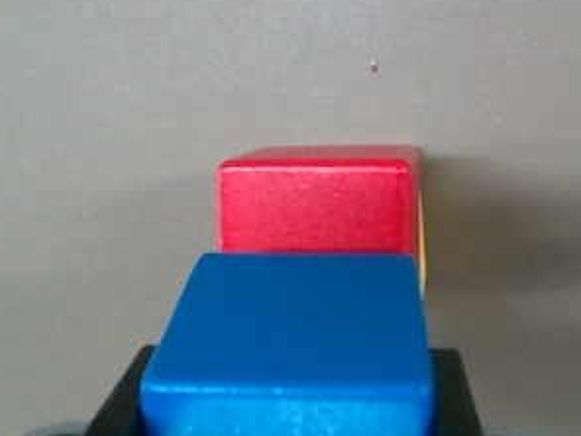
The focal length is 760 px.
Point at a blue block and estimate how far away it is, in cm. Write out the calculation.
Position in the image: (285, 387)
Endpoints: (144, 418), (430, 418)
Span in the image = 430 - 144 = 286 px
Actual span ≈ 4.5 cm
Distance from the camera = focal length × actual span / span in the image = 760 × 4.5 / 286 = 12.0 cm
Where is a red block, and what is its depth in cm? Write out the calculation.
Position in the image: (299, 199)
Endpoints: (220, 204), (419, 204)
Span in the image = 419 - 220 = 199 px
Actual span ≈ 4.9 cm
Distance from the camera = focal length × actual span / span in the image = 760 × 4.9 / 199 = 18.7 cm
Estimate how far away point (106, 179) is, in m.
0.298
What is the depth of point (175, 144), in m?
0.294
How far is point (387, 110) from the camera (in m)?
0.283
